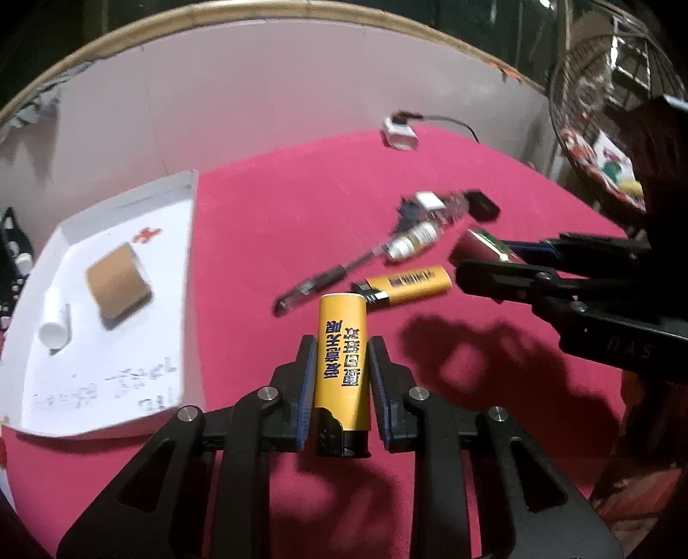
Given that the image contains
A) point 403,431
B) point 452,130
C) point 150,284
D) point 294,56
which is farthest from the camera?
point 452,130

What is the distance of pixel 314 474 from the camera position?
0.116 meters

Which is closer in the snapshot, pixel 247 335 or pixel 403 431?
pixel 403 431

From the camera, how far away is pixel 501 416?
6.2 centimetres

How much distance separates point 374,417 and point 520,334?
0.444 ft

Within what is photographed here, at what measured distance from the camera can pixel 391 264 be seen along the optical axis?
0.227 meters

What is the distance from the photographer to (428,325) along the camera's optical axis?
0.605ft

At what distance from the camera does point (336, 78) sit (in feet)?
1.261

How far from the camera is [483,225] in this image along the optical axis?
0.899 ft

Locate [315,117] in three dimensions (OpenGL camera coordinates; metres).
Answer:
(-0.045, 0.304, -0.418)

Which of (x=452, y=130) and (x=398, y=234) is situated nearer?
(x=398, y=234)

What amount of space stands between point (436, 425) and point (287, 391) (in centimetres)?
4.8

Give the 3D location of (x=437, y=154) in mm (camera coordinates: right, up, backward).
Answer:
(179, 235, -425)

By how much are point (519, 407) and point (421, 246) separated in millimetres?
156

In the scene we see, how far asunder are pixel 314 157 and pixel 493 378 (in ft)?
1.271

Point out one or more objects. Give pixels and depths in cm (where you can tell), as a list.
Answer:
- yellow lighter (342, 361): 11.1 cm
- small dropper bottle (415, 237): 22.3 cm
- small white tube (55, 323)
- dark red jar (477, 247): 12.4 cm
- round bench (267, 224): 26.4 cm
- pen (326, 277): 20.3 cm

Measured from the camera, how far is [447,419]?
0.064m

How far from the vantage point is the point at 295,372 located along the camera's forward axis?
91 millimetres
